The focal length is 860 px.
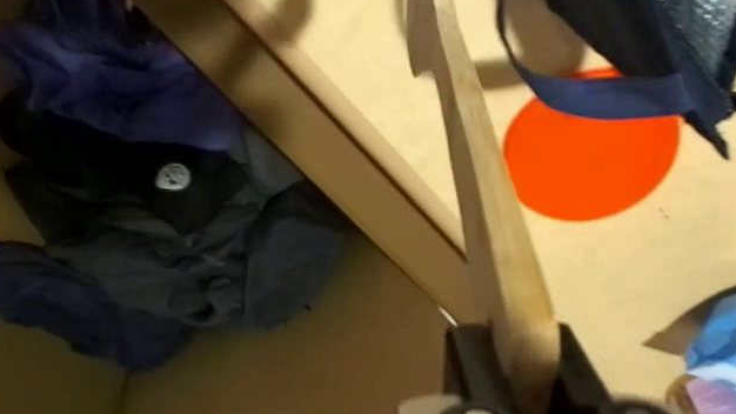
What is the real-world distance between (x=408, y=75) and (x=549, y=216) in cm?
20.1

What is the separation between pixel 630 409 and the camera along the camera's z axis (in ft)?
0.420

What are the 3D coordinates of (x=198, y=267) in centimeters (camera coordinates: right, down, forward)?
(-21.0, 7.5, 105.7)

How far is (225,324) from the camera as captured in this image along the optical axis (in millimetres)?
1180

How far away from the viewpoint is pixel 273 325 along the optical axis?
1.090m

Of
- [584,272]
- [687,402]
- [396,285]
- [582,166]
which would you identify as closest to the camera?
[582,166]

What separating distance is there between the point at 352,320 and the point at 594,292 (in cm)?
30.1

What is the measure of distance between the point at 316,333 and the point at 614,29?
24.98 inches

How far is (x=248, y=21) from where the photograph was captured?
70.1cm

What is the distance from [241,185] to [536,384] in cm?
88.8

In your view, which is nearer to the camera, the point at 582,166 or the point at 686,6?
the point at 686,6

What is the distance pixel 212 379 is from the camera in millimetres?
1143

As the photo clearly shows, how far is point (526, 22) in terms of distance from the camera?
70.8 cm

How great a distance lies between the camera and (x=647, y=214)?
2.719ft

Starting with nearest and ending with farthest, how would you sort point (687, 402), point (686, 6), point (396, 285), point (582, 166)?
point (686, 6) → point (582, 166) → point (687, 402) → point (396, 285)

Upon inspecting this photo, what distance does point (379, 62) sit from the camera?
725 millimetres

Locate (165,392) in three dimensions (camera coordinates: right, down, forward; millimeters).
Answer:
(-286, 261, 1193)

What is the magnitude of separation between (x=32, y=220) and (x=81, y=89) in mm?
251

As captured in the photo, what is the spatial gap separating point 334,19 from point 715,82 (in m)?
0.320

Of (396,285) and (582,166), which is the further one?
(396,285)

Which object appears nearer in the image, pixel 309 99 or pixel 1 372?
pixel 309 99

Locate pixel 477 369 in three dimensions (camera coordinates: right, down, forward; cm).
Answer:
(1.9, 2.8, 14.5)

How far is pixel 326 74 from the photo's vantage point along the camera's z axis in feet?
2.389
